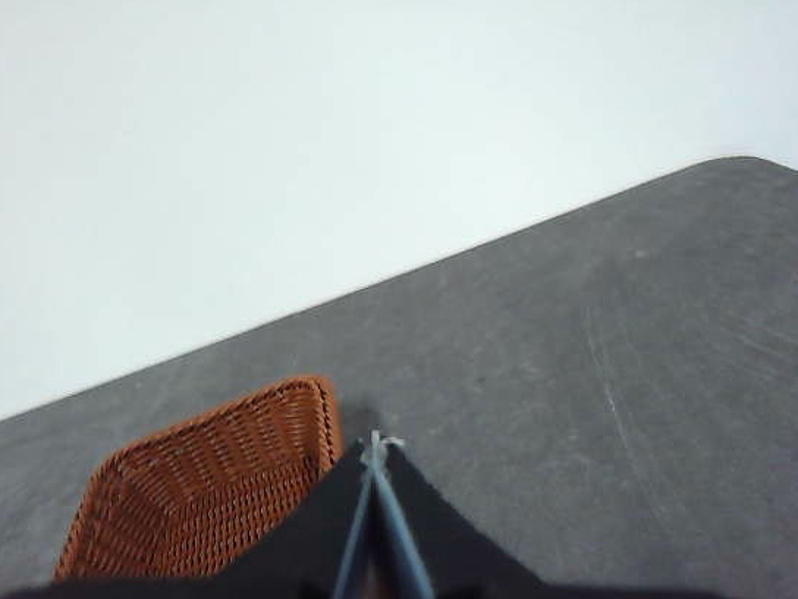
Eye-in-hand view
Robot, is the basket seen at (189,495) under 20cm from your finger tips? no
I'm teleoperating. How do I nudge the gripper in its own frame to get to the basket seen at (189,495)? 15.0cm left, then 24.2cm down, then 32.7cm forward
